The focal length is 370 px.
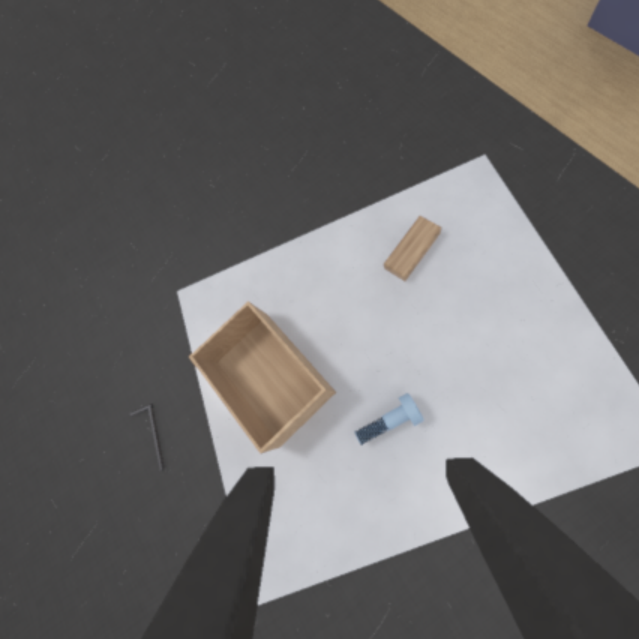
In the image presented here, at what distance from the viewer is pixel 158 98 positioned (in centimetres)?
56.7

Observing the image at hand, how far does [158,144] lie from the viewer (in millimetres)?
544

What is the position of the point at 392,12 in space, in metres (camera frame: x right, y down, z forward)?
(0.108, -0.451, 0.507)

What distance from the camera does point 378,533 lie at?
36.8 cm

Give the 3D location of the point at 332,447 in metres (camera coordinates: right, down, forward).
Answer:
(0.014, 0.131, 0.394)

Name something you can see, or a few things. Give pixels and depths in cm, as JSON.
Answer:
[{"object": "block", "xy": [413, 248], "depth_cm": 40.3}, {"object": "bin", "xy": [261, 377], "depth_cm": 42.4}, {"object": "hex key", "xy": [155, 431], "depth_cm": 43.8}, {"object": "bolt", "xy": [390, 420], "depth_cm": 36.5}]

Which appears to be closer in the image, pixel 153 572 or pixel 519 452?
pixel 519 452

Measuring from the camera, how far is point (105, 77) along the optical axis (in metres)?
0.606

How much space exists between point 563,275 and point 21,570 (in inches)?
26.55

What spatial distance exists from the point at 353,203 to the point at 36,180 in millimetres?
517

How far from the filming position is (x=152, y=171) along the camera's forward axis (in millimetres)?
534

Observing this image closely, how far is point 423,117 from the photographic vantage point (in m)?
0.458

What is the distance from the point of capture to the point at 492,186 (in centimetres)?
41.7

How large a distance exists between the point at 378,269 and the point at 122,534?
1.334 feet

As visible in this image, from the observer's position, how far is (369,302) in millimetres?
419

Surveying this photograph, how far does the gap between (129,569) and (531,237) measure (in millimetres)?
558
